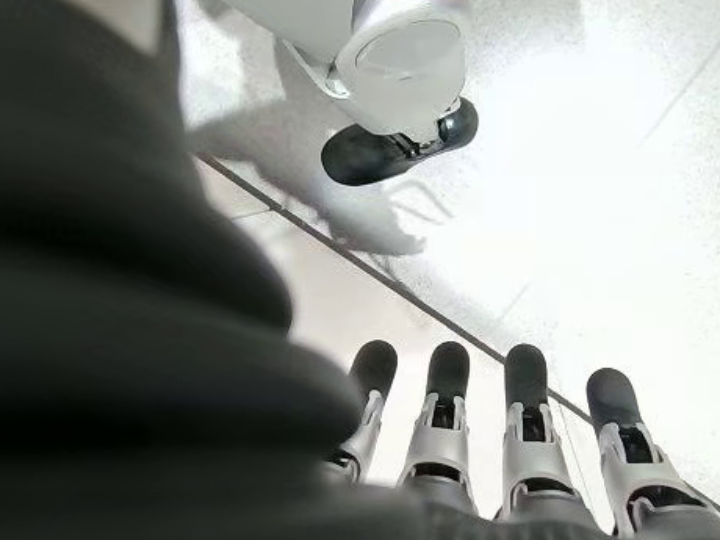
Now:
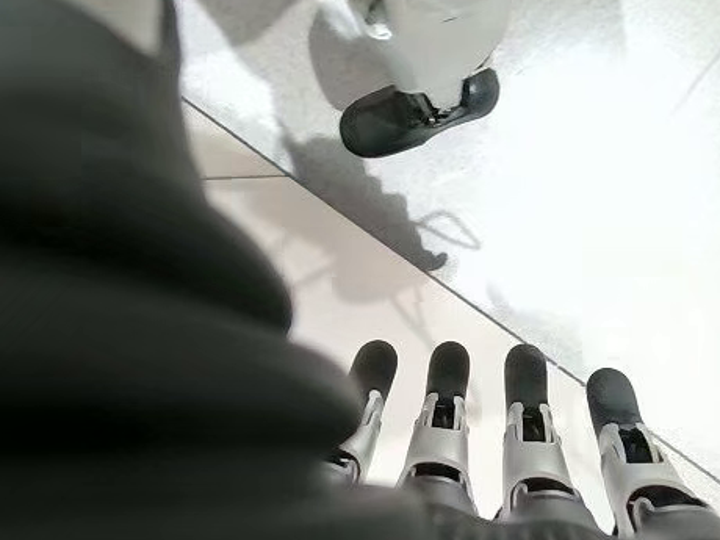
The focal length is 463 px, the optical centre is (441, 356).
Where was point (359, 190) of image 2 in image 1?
[343, 215]
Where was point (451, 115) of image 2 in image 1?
[431, 147]
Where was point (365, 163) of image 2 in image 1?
[348, 190]
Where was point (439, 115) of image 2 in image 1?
[419, 147]
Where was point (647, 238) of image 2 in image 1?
[619, 259]
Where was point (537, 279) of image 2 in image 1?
[516, 298]
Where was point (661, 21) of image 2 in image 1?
[631, 56]
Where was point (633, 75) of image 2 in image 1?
[604, 107]
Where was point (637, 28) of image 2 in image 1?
[608, 63]
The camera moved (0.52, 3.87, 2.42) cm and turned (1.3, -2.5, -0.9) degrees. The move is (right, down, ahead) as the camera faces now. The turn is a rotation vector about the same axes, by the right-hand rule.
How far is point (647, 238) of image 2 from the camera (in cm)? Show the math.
In image 1: (619, 259)
Lens distortion: small
Corrected for the turn = (619, 259) rotated by (-1.3, 2.5, 0.9) degrees = (643, 271)
Shift in y = 271 - 238 = 33 px
Pixels from centre = 271 - 356 = -85 px
Depth = (focal length * move down - pixels from centre * move ahead) / shift = (463 * 3.87 - (-85) * 2.42) / 33 = (1791.81 - (-205.7)) / 33 = 1997.51 / 33 = 60.5 cm
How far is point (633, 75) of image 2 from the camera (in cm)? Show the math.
In image 1: (604, 107)
Lens distortion: small
Corrected for the turn = (604, 107) rotated by (-1.3, 2.5, 0.9) degrees = (629, 119)
Shift in y = 119 - 75 = 44 px
Pixels from centre = 119 - 356 = -237 px
Depth = (focal length * move down - pixels from centre * move ahead) / shift = (463 * 3.87 - (-237) * 2.42) / 44 = (1791.81 - (-573.54)) / 44 = 2365.35 / 44 = 53.8 cm
